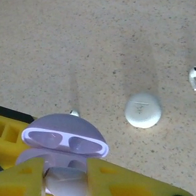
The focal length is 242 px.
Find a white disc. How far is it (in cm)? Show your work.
Location: (142, 110)
Edges: (125, 110), (161, 110)
Size in pixels = 161 - 125 = 36 px
True size ~ 4.7 cm
Depth = focal length * true size / size in pixels = 242 * 4.7 / 36 = 31.6 cm
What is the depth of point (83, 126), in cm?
12.9
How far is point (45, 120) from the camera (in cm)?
12.9
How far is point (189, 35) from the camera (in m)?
0.36
